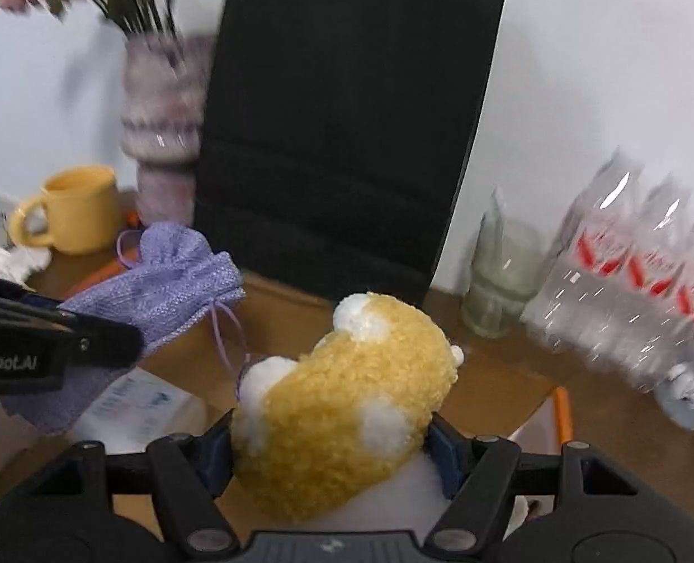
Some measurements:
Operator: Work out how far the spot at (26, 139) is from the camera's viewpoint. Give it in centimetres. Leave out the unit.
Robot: 69.1
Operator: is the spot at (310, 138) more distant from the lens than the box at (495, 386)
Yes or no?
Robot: Yes.
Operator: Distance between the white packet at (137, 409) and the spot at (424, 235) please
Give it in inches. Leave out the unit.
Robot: 9.9
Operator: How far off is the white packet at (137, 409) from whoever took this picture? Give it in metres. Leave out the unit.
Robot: 0.200
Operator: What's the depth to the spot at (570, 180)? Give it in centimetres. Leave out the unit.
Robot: 37.5
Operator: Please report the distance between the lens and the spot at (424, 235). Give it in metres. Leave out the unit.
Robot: 0.340
